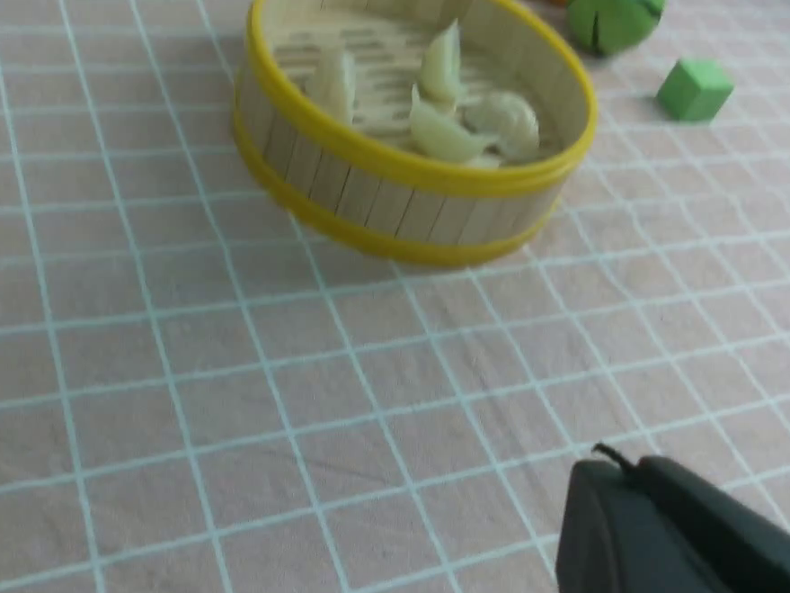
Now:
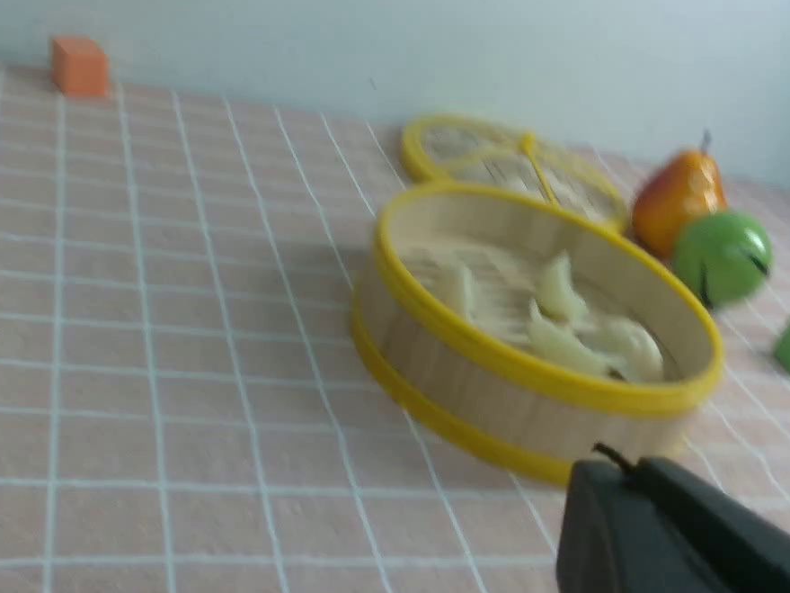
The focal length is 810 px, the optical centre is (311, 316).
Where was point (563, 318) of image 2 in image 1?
[445, 100]
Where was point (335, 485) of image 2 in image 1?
[223, 300]
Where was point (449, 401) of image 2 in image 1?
[329, 203]
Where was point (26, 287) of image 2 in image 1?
out of view
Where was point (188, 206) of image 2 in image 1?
[47, 6]
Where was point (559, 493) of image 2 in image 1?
[436, 276]
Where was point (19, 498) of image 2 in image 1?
out of view
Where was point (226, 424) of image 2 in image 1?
[110, 253]
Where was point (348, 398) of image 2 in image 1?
[232, 208]
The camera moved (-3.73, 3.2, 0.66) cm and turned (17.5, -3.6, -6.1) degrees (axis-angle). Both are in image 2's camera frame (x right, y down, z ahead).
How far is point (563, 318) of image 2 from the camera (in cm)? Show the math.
Match in image 1: (445, 100)
Lens distortion: small
Corrected for the turn = (445, 100) rotated by (-17.5, 3.6, 6.1) degrees = (502, 369)
Parallax in x = 502 - 563 = -61 px
Pixels from centre = 502 - 311 = 191 px
Depth = (focal length × move right - pixels from centre × move ahead) / parallax = (810 × (-3.73) - 191 × 0.66) / (-61) = (-3021.3 - 126.06) / (-61) = -3147.36 / (-61) = 51.6 cm
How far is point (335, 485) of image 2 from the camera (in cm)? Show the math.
Match in image 1: (223, 300)
Lens distortion: small
Corrected for the turn = (223, 300) rotated by (-17.5, 3.6, 6.1) degrees = (261, 546)
Parallax in x = 261 - 335 = -74 px
Pixels from centre = 261 - 311 = -50 px
Depth = (focal length × move right - pixels from centre × move ahead) / parallax = (810 × (-3.73) - (-50) × 0.66) / (-74) = (-3021.3 - (-33)) / (-74) = -2988.3 / (-74) = 40.4 cm
